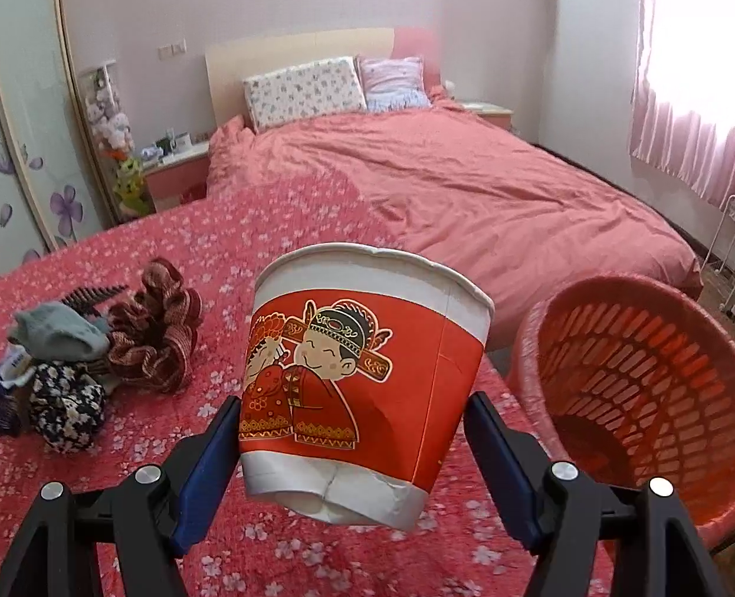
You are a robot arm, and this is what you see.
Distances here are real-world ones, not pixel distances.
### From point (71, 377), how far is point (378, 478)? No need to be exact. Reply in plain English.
The estimated distance from point (378, 478) to point (71, 377) is 21 centimeters.

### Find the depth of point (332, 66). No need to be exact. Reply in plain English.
The camera is separated from point (332, 66) by 172 centimeters.

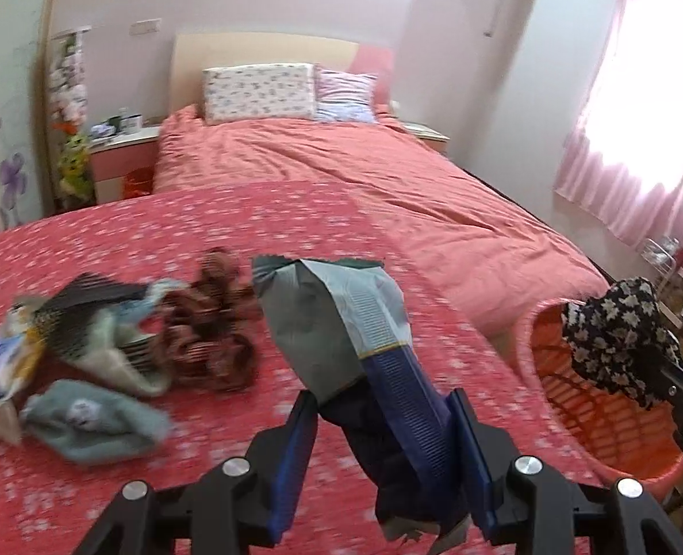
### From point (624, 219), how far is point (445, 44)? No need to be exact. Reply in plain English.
The estimated distance from point (445, 44) to point (624, 219) is 177 centimeters.

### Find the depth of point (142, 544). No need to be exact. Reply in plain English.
The camera is separated from point (142, 544) by 5 centimeters.

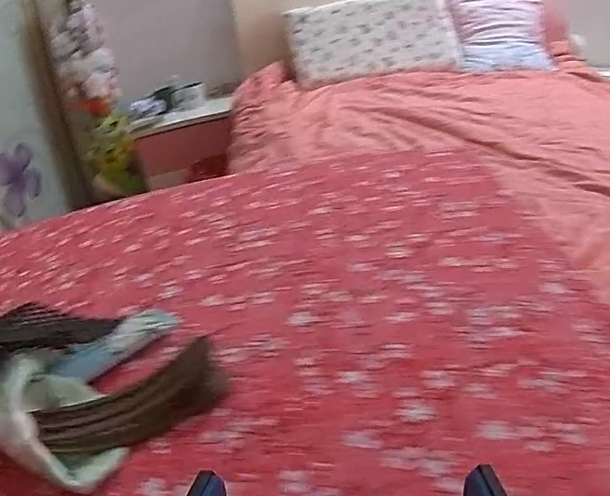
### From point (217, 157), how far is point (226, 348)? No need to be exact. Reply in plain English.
The estimated distance from point (226, 348) to point (217, 157) is 171 centimeters.

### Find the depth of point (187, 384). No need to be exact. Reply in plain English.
The camera is separated from point (187, 384) by 21 centimeters.

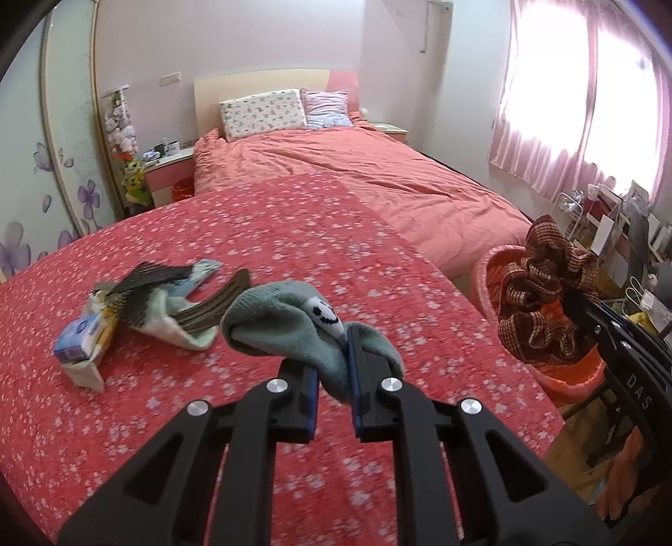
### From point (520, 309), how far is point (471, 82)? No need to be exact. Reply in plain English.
The estimated distance from point (471, 82) to point (520, 309) is 285 centimeters.

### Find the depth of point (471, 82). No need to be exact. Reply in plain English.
The camera is separated from point (471, 82) by 177 centimeters.

